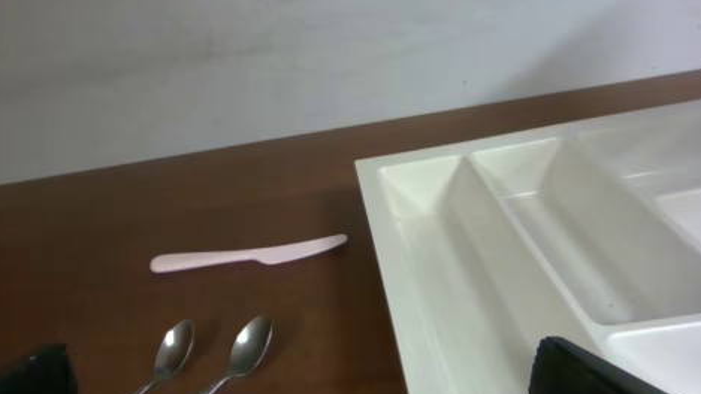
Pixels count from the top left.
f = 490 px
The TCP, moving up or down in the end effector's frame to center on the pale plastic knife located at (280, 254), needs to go 15 cm down.
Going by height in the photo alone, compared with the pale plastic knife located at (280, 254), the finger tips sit lower.
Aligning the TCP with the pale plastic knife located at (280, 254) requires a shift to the left.
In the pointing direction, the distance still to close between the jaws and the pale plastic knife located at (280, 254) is 28 cm.
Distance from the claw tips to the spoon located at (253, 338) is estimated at 23 cm.
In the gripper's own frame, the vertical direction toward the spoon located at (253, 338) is down.
